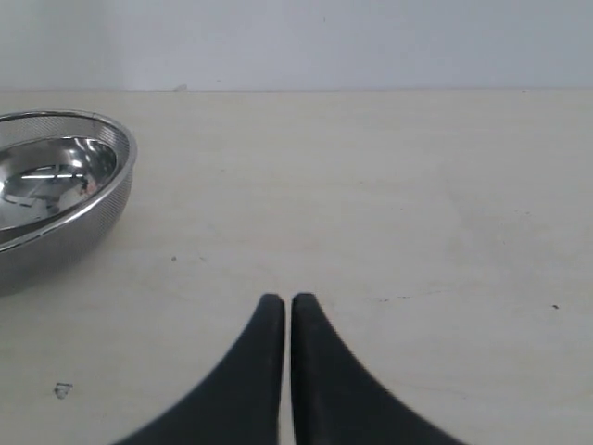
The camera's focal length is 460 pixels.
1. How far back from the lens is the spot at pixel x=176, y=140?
55.7 cm.
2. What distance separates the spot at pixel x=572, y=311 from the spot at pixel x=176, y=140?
43.9 cm.
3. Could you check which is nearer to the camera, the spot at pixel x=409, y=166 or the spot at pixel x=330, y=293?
The spot at pixel x=330, y=293.
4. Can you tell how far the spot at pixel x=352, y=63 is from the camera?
64.1 cm.
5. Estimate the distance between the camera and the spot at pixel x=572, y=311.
32.4 cm.
